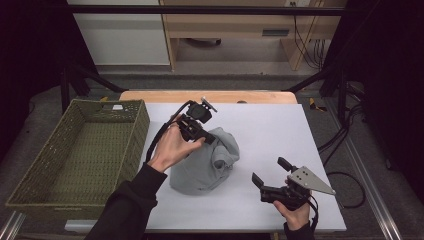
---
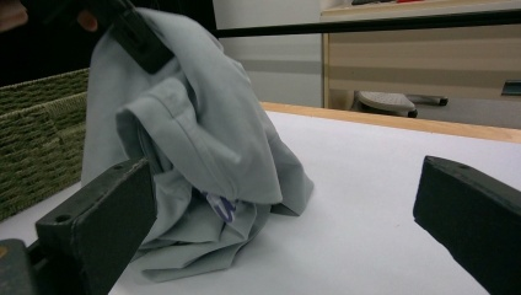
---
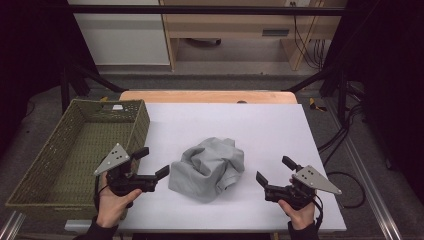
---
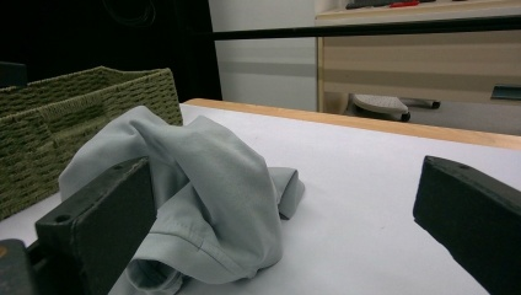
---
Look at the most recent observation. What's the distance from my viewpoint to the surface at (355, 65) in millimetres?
1420 millimetres
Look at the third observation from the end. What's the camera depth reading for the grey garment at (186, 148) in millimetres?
175 millimetres
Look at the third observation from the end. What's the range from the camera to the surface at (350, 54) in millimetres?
1415 millimetres
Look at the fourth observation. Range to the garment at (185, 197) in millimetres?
209 millimetres
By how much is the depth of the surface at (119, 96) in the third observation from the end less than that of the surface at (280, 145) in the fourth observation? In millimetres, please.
240 millimetres
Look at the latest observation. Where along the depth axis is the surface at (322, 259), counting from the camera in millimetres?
244 millimetres
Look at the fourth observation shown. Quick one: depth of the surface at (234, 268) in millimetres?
204 millimetres
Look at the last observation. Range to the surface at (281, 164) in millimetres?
393 millimetres
